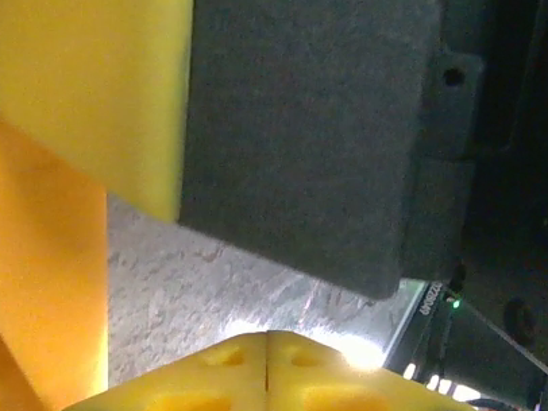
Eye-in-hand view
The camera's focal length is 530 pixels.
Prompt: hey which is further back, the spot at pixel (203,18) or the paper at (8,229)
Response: paper at (8,229)

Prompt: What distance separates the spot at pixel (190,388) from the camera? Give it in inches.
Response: 2.9

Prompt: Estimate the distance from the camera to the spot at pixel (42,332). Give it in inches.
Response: 4.0

